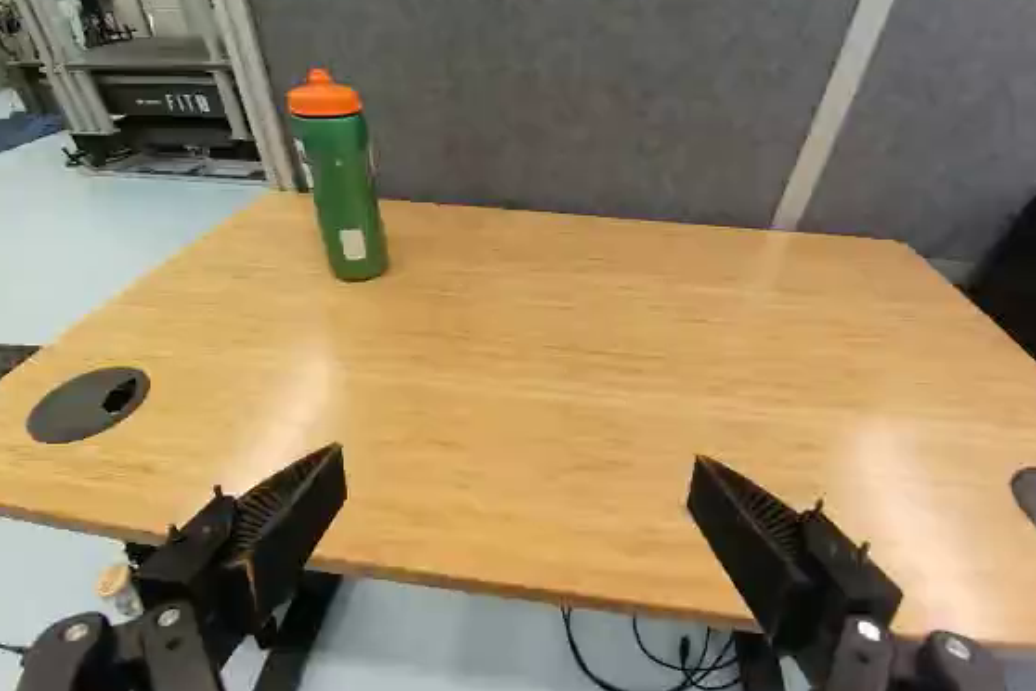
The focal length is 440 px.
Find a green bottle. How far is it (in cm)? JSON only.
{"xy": [327, 121], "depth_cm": 43.9}
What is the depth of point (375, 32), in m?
0.63
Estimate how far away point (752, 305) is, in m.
0.55
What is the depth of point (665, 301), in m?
0.55
